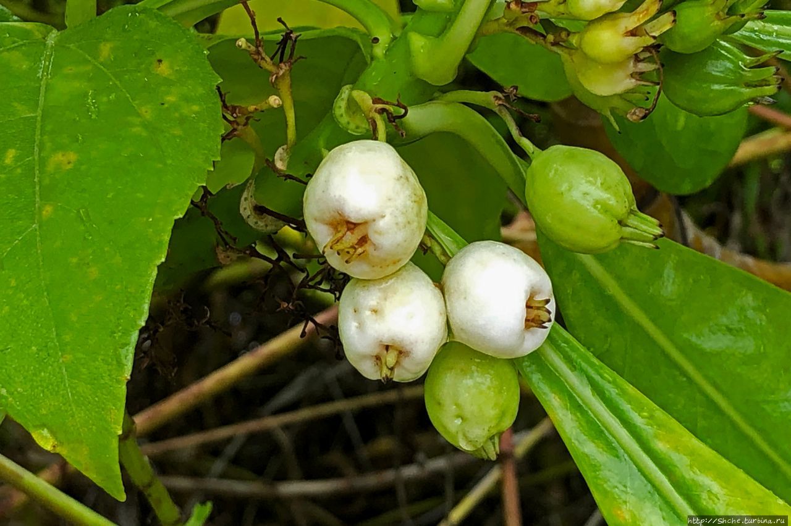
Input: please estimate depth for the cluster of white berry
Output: Roughly 12.3 centimetres.
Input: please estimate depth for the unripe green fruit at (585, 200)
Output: Roughly 12.4 centimetres.
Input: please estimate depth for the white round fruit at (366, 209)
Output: Roughly 11.8 centimetres.
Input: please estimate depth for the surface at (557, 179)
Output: Roughly 12.6 centimetres.
